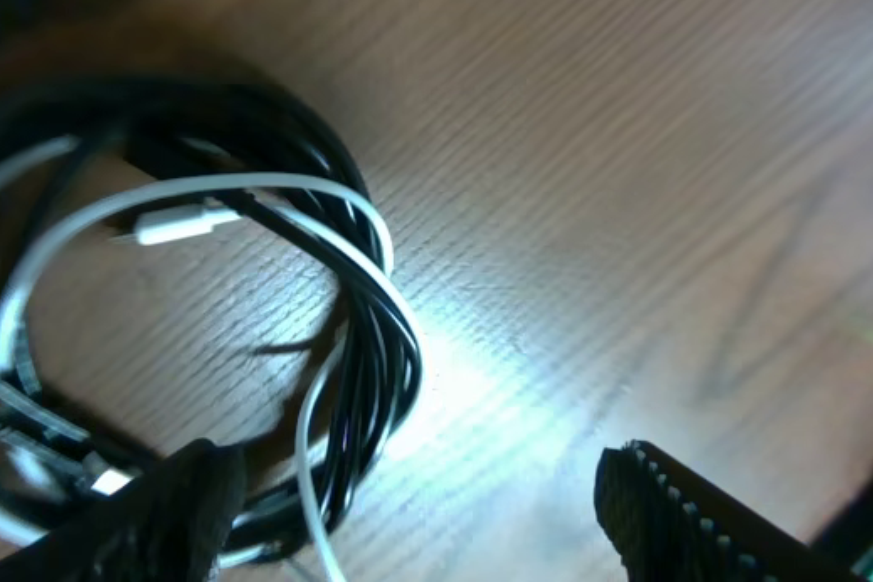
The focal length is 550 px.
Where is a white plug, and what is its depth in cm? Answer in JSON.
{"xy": [167, 226], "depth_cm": 13.1}
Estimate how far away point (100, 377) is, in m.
0.146
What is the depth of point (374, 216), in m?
0.141
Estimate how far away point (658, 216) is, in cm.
20.1
